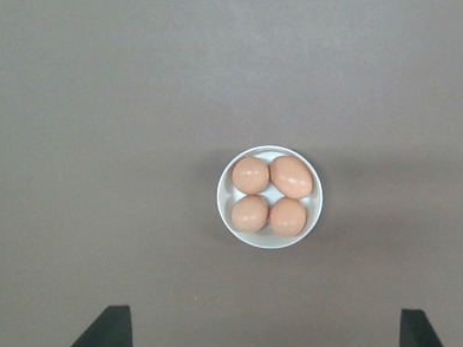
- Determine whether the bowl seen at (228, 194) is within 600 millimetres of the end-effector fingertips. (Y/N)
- Y
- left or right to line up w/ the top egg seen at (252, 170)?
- Compared with the jaws, the top egg seen at (252, 170) is off to the left.
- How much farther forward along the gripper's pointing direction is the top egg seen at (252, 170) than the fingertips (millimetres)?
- The remaining forward travel before the fingers are even with the top egg seen at (252, 170) is 349 millimetres.
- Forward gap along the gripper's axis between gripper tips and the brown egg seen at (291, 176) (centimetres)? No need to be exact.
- Depth-wise, along the approach, the brown egg seen at (291, 176) lies in front of the fingers by 36 centimetres.
